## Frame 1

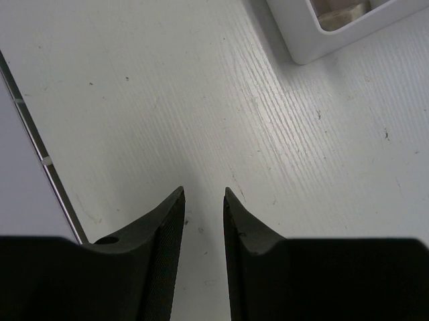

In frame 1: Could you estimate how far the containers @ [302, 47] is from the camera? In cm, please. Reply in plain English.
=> The camera is separated from the containers @ [302, 47] by 19.8 cm.
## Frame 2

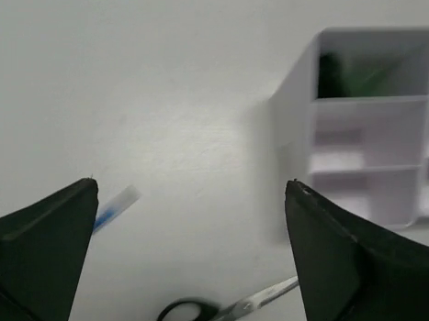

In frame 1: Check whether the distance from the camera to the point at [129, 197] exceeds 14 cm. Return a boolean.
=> True
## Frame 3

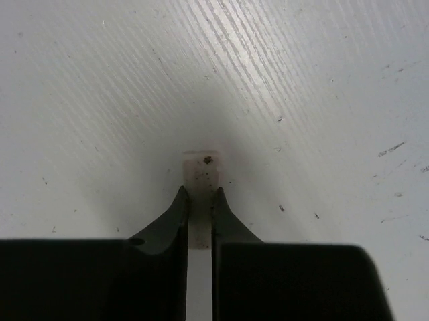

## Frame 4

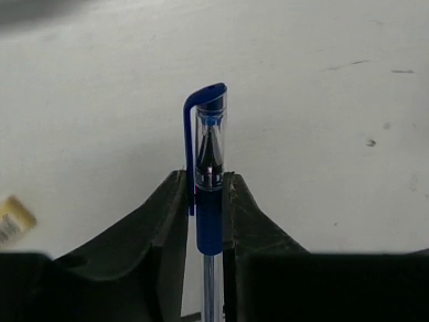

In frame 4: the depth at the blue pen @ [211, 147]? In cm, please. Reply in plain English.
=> The camera's distance to the blue pen @ [211, 147] comes out to 13.2 cm.
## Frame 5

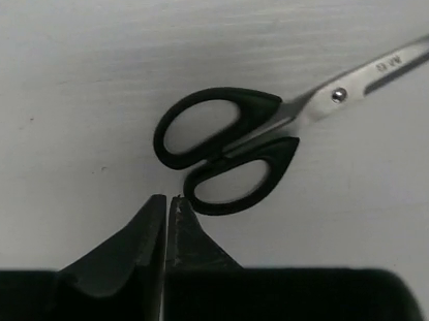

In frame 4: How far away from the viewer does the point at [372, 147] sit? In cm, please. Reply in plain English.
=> From the lens, the point at [372, 147] is about 31.2 cm away.
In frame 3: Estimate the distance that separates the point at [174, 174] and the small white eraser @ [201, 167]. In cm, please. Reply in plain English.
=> A string stretched from the point at [174, 174] to the small white eraser @ [201, 167] would measure 1.8 cm.
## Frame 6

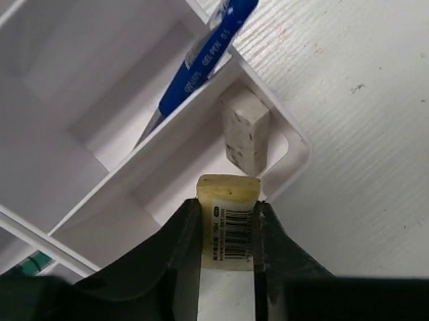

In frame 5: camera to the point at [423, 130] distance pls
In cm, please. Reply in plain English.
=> The depth of the point at [423, 130] is 20.2 cm.
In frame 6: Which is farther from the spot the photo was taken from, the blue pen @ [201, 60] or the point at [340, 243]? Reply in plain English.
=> Looking at the blue pen @ [201, 60] and the point at [340, 243], the one further back is the point at [340, 243].
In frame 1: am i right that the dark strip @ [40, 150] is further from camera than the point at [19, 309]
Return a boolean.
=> True
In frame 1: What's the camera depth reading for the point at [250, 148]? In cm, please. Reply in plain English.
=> The z-distance from the camera to the point at [250, 148] is 23.9 cm.
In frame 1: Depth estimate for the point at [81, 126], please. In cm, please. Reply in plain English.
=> The photo places the point at [81, 126] at a depth of 24.7 cm.
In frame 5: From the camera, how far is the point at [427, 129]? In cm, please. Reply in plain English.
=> The scene depth at the point at [427, 129] is 20.2 cm.
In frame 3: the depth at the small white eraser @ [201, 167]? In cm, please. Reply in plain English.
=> The distance from the camera to the small white eraser @ [201, 167] is 13.9 cm.
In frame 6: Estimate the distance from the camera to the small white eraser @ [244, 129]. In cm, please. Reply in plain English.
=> From the lens, the small white eraser @ [244, 129] is about 17.8 cm away.
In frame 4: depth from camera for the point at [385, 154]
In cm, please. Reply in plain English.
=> The point at [385, 154] lies at roughly 31.5 cm from the camera.
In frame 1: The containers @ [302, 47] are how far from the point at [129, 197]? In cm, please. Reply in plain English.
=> The segment joining the point at [129, 197] and the containers @ [302, 47] has a length of 19.8 cm.
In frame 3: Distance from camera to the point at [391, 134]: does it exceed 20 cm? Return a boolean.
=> False
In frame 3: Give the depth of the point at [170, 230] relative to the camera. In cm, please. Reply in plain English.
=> The camera's distance to the point at [170, 230] comes out to 9.3 cm.
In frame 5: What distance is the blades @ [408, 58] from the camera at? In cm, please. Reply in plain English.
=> The blades @ [408, 58] appear at a camera distance of 18.5 cm.
